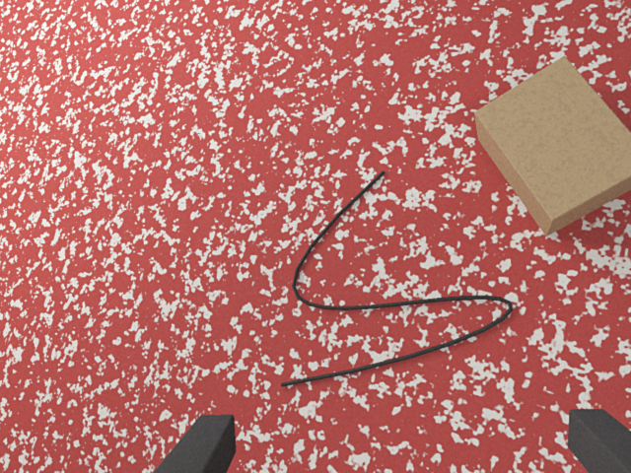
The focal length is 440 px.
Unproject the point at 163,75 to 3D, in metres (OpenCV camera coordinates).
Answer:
(-0.177, -0.190, 0.533)

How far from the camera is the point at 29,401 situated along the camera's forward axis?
0.50 m

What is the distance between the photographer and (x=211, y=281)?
1.451 ft

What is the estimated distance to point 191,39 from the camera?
527 mm

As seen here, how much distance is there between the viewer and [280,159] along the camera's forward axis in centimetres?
44.1

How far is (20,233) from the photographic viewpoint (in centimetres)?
57.1

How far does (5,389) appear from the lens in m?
0.52

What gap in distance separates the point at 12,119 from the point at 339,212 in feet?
1.66

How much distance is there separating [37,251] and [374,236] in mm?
415

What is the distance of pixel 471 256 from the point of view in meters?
0.34

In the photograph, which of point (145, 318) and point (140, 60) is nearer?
point (145, 318)

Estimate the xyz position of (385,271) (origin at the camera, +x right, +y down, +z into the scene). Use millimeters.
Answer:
(61, 30, 372)

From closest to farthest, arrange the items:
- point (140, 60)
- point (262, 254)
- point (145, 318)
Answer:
point (262, 254), point (145, 318), point (140, 60)

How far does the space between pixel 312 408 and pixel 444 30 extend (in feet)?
1.18

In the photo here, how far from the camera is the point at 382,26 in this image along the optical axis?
426 millimetres

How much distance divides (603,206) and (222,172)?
35.2 cm
